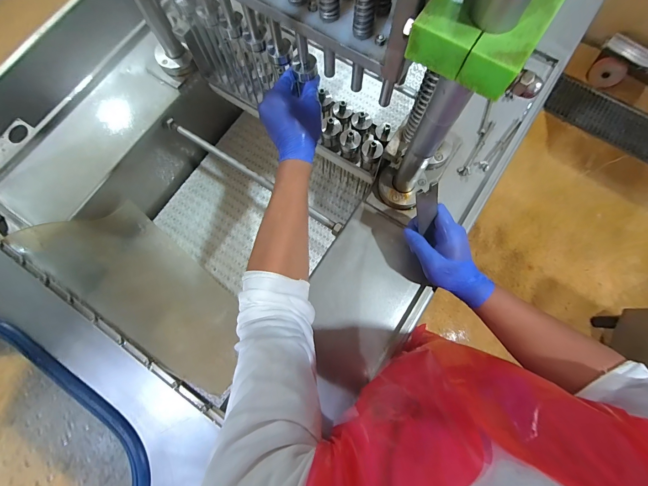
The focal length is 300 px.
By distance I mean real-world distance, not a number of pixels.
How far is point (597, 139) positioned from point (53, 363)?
239.8 cm

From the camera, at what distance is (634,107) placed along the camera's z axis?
1737mm

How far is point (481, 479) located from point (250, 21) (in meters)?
0.560

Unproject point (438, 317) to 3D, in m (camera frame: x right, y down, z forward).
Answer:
(0.557, 0.365, 1.458)

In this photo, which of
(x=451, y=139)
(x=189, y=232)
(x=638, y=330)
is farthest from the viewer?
(x=638, y=330)

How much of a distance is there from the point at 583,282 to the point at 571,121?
2.996ft

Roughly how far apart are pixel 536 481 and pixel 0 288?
0.683m

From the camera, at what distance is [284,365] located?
0.950ft

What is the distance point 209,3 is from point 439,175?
45.2cm

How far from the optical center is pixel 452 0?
0.753 ft

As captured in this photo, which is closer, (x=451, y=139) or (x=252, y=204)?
(x=451, y=139)

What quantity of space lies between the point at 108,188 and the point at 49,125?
163 millimetres

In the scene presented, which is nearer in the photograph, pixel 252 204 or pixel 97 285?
pixel 97 285

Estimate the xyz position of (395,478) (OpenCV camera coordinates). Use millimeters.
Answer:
(47, 155, 196)

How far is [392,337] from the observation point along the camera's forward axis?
464 millimetres

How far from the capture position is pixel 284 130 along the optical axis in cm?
42.6

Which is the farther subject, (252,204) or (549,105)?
(549,105)

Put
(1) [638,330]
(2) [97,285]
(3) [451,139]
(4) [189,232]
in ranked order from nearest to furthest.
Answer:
1. (2) [97,285]
2. (3) [451,139]
3. (4) [189,232]
4. (1) [638,330]

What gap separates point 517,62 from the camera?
0.693 ft

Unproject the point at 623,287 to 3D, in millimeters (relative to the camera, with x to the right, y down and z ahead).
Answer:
(1476, 220, 1473)

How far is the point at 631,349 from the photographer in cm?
122.4

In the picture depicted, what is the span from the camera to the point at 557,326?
393mm

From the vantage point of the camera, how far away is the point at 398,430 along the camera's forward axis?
236 millimetres
